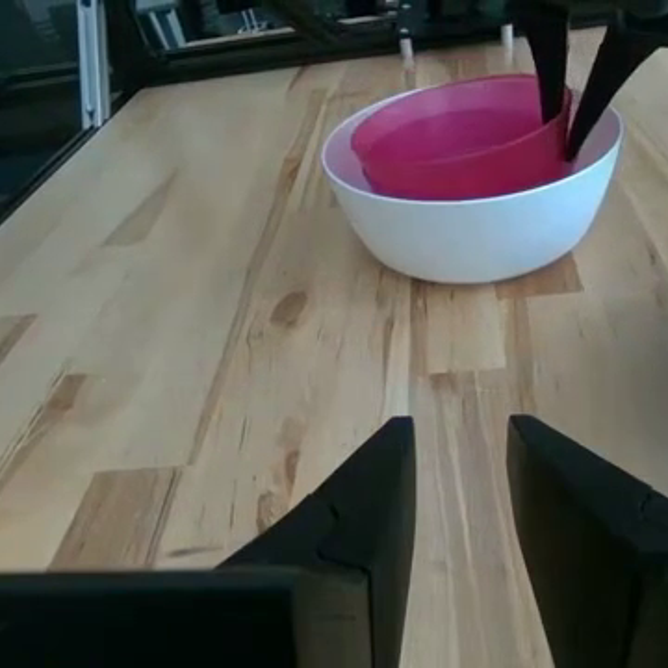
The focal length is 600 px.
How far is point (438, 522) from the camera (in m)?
0.219
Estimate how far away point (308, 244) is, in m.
0.383
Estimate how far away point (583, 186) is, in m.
0.289
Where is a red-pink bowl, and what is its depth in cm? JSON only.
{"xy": [451, 166], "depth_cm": 29.5}
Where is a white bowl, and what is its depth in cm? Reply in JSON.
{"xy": [485, 240], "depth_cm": 29.6}
